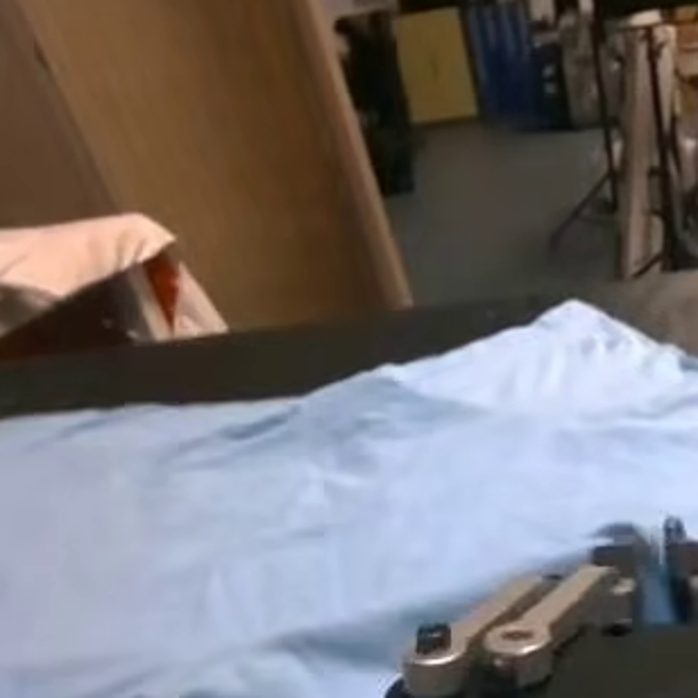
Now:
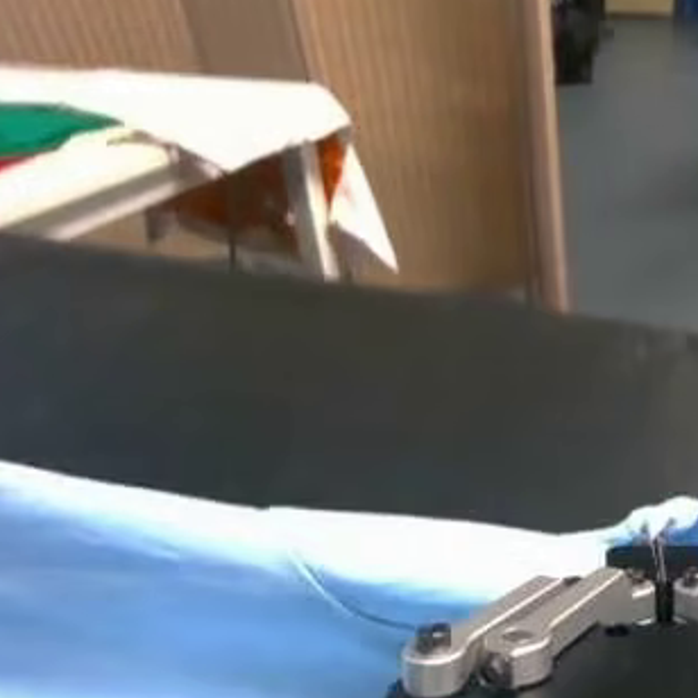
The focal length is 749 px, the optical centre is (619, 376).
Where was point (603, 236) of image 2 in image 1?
hidden
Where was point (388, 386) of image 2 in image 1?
[262, 388]
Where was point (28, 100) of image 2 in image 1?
out of view
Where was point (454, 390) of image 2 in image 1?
[324, 376]
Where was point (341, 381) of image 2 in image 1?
[216, 396]
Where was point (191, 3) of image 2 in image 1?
out of view
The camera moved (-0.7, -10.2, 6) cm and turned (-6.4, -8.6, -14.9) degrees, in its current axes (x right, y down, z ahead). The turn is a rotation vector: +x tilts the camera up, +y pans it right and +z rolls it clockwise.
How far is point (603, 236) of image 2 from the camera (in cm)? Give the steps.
Match in image 1: hidden, so can't triangulate
Depth by eye ≈ 271.0 cm
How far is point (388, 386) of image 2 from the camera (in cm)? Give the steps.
Match in image 1: (262, 388)
Lens distortion: small
Without the rotation = (262, 388) rotated by (6.4, 8.6, 14.9) degrees = (407, 232)
Disparity in y = 232 − 386 = -154 px
Pixels from centre = 232 − 376 = -144 px
Depth = (focal length × move down − pixels from centre × move ahead) ÷ disparity = (749 × (-10.2) − (-144) × 6) ÷ (-154) = (-7639.8 − (-864)) ÷ (-154) = -6775.8 ÷ (-154) = 44.0 cm
